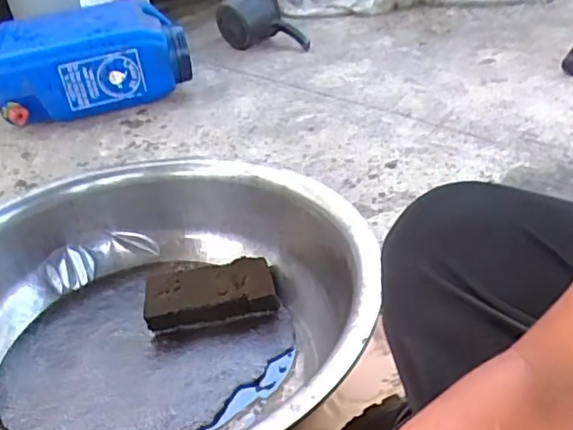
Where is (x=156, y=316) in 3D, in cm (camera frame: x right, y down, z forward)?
(-15.4, 11.9, 65.6)

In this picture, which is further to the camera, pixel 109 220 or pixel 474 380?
pixel 109 220

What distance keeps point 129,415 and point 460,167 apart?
2.133 feet

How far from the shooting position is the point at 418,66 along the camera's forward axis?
4.405 feet

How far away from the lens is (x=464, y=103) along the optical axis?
1159mm

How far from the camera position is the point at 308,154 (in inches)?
41.09

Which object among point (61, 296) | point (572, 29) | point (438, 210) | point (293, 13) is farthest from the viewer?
point (293, 13)

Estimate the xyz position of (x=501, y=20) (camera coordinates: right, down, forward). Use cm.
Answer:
(53.5, -48.8, 152.6)

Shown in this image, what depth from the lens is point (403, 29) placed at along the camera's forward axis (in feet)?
5.03

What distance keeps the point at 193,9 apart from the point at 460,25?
84.1cm

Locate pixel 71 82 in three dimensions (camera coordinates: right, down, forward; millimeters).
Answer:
(-452, -277, 1178)

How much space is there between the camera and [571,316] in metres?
0.30

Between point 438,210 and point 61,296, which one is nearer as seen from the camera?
point 438,210

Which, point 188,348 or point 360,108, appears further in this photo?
point 360,108

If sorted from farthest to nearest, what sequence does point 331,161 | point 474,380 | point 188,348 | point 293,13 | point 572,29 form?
1. point 293,13
2. point 572,29
3. point 331,161
4. point 188,348
5. point 474,380

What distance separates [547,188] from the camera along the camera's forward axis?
0.90 m

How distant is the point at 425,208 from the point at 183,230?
0.41 m

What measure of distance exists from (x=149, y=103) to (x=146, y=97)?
0.045 ft

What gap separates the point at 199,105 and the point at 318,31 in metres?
0.50

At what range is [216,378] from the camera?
0.62 metres

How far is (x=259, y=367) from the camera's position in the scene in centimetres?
63.0

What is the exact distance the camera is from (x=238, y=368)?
24.69 inches

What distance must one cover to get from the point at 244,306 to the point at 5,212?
12.67 inches
